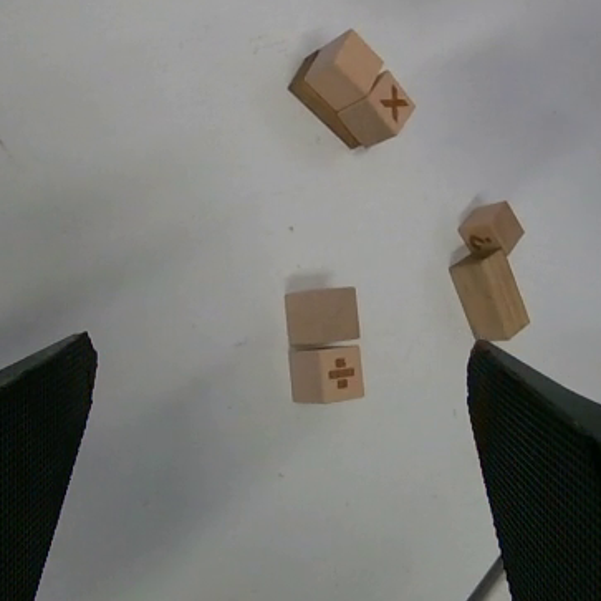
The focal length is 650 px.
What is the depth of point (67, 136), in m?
0.317
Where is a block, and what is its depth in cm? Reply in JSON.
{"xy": [322, 315], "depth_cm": 36.3}
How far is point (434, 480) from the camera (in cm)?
43.5
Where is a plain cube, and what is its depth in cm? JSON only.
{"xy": [346, 67], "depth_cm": 37.3}
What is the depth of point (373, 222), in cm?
43.0
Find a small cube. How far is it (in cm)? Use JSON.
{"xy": [376, 120], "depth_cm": 38.8}
